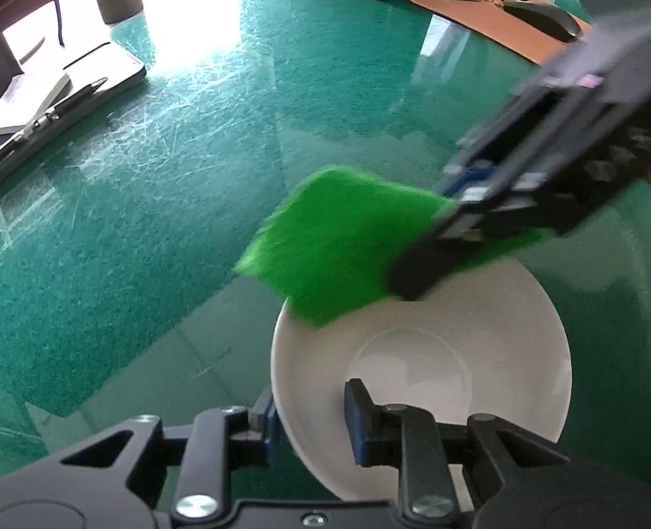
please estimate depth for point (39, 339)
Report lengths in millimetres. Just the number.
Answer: 180
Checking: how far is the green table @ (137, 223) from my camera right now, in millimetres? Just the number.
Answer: 219
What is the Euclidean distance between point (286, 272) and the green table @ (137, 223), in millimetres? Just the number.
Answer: 127
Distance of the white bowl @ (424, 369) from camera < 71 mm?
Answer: No.
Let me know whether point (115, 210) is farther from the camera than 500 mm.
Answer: No.
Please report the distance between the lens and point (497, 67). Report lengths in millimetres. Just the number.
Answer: 318
